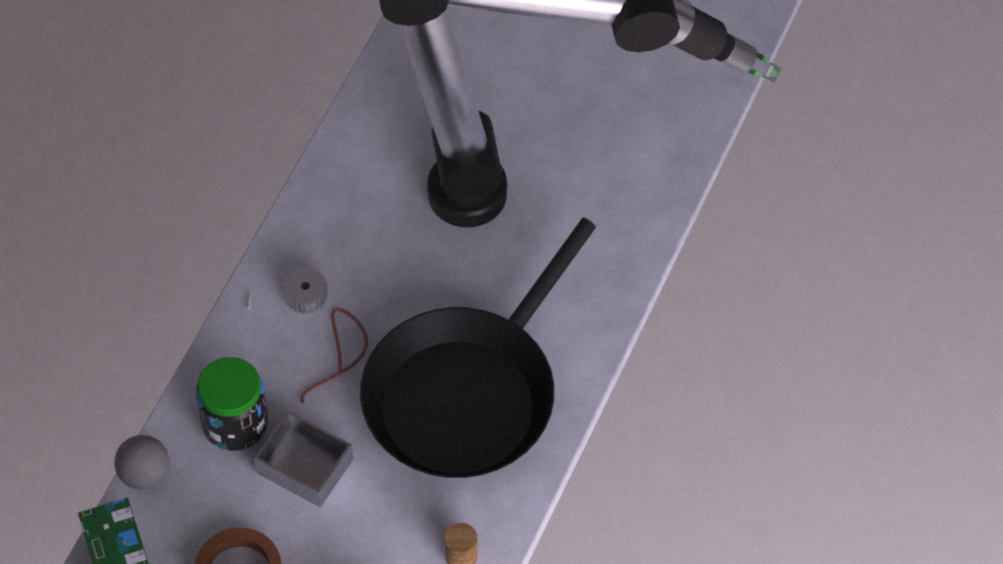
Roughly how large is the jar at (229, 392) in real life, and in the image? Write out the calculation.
Real span ~ 12.0 cm
Edges: (225, 357), (238, 449)
Apparent span = sqrt((238 - 225)**2 + (449 - 357)**2) = 93 px
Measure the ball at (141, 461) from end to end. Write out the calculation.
Real span ~ 6.5 cm
Edges: (141, 435), (141, 489)
Apparent span = 489 - 435 = 54 px
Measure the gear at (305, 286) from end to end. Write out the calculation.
Real span ~ 5.9 cm
Edges: (305, 267), (305, 312)
Apparent span = 312 - 267 = 45 px
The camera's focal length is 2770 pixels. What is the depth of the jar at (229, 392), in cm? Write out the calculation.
Distance from the camera = focal length * real span / apparent span = 2770 * 12.0 / 93 = 357.4 cm
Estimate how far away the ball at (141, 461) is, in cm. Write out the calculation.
Distance from the camera = focal length * real span / apparent span = 2770 * 6.5 / 54 = 333.4 cm
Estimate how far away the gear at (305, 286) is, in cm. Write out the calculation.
Distance from the camera = focal length * real span / apparent span = 2770 * 5.9 / 45 = 363.2 cm
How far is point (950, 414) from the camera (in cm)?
414.1
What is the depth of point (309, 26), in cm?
450.1
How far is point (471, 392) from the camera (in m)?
3.46
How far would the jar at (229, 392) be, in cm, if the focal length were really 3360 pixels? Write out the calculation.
Distance from the camera = focal length * real span / apparent span = 3360 * 12.0 / 93 = 433.5 cm
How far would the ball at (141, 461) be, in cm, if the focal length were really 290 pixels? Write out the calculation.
Distance from the camera = focal length * real span / apparent span = 290 * 6.5 / 54 = 34.9 cm
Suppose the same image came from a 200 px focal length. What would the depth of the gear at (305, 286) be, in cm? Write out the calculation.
Distance from the camera = focal length * real span / apparent span = 200 * 5.9 / 45 = 26.2 cm
